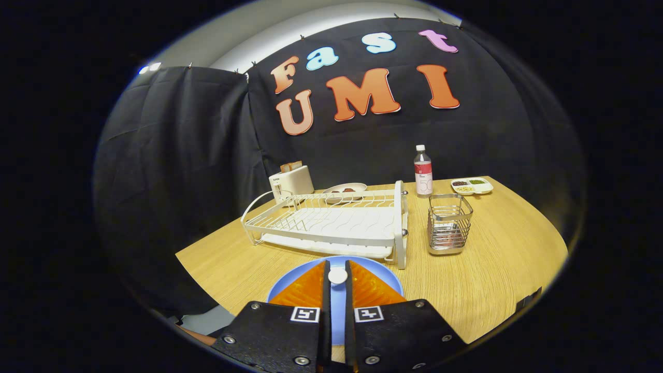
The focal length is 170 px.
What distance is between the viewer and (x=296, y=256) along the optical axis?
0.343 m

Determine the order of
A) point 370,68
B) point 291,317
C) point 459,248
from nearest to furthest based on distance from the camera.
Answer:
point 291,317, point 459,248, point 370,68

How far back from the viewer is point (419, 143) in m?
0.677

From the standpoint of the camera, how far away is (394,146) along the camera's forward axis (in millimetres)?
733

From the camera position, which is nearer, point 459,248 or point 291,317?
point 291,317

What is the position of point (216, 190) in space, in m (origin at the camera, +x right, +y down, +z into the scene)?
(-0.745, -0.017, 0.861)

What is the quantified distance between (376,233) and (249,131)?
1.150 meters

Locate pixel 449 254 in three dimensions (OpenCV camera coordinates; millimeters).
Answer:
(206, 128, 240)

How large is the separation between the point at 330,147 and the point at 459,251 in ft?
2.626

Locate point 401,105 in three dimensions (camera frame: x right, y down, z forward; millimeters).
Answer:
(296, -464, 642)

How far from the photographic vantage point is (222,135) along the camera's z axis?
0.877m

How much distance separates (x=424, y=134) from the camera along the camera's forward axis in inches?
25.75

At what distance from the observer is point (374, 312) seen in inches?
2.46

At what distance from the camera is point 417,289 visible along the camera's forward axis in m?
0.193

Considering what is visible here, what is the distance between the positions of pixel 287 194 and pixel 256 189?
52.6 cm

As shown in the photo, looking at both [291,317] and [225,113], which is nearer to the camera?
[291,317]

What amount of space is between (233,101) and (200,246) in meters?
1.126

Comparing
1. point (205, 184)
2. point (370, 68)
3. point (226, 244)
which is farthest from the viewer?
point (205, 184)

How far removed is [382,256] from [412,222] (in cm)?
16.9

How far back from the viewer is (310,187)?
0.801m

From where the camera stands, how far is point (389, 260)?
269 mm

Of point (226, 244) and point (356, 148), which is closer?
point (226, 244)

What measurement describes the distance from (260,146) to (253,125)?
203mm
